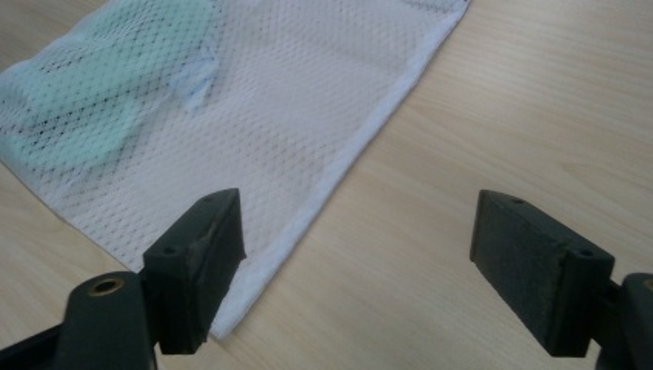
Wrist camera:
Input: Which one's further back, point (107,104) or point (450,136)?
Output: Point (107,104)
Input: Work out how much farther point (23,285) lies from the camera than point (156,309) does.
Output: 4.7 inches
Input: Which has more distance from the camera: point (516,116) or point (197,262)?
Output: Point (516,116)
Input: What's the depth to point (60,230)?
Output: 7.9 inches
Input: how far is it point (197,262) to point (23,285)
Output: 7.4 inches
